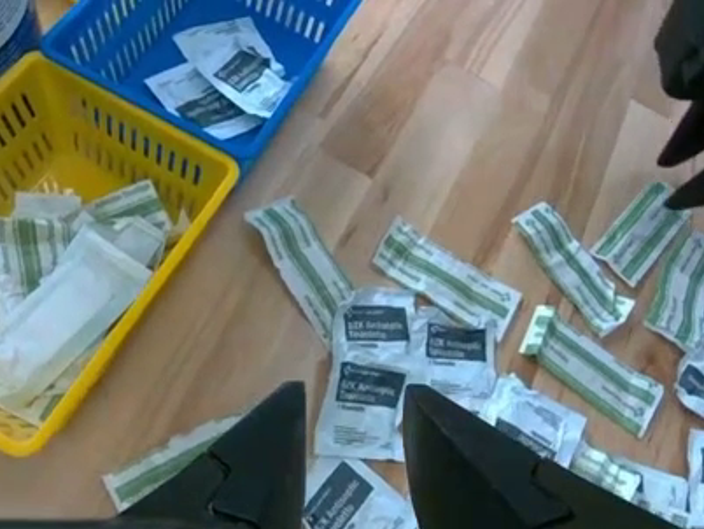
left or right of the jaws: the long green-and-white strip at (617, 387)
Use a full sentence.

The side of the gripper that the long green-and-white strip at (617, 387) is on is the right.

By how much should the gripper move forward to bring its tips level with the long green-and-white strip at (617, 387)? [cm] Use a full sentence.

Counting only the direction the gripper points, the long green-and-white strip at (617, 387) is ahead of the jaw tips by 19.1 cm.

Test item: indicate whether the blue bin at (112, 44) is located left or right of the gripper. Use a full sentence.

To line up with the blue bin at (112, 44), the gripper must shift left.

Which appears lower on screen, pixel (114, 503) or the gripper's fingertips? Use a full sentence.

In the 2D image, pixel (114, 503) appears lower than the gripper's fingertips.

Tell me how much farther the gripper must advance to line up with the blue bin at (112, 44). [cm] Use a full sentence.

Projected onto the approach axis, the distance from the fingertips to the blue bin at (112, 44) comes to 23.7 cm.

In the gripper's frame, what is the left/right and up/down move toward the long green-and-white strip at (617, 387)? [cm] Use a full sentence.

The sideways and vertical offset from the gripper's axis to the long green-and-white strip at (617, 387) is 16.4 cm to the right and 9.0 cm down.

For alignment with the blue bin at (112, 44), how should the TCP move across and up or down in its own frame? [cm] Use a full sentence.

In the tool frame, pointing the fingers straight at the blue bin at (112, 44) calls for a shift of 11.6 cm to the left and 9.1 cm up.

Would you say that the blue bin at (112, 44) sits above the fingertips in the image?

Yes.

